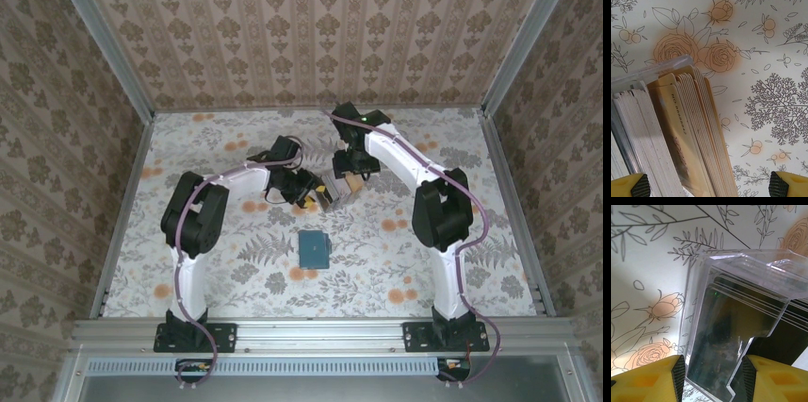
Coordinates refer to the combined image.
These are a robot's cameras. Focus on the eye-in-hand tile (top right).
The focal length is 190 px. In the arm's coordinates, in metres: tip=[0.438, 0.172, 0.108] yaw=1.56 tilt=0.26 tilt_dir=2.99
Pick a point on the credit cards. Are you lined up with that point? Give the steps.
Credit cards: at (692, 138)
Where the gripper would land: (708, 166)
Offset right in the image ≈ -0.009 m
Offset up in the image ≈ 0.018 m
Image right, in the arm's axes = (cos(yaw), sin(yaw)) = (cos(1.56), sin(1.56)) = (0.011, 1.000)
Image up, in the arm's axes = (-sin(yaw), cos(yaw)) = (-1.000, 0.011)
Move = offset right × image right + offset up × image up = -0.009 × (0.011, 1.000) + 0.018 × (-1.000, 0.011) = (-0.018, -0.009) m
Goal = tip + move = (0.438, 0.172) + (-0.018, -0.009) = (0.420, 0.163) m
Distance to move = √((-0.018)² + (-0.009)²) = 0.02012 m
Lined up (within 0.02 m)? 0.02012 ≥ 0.02, so no
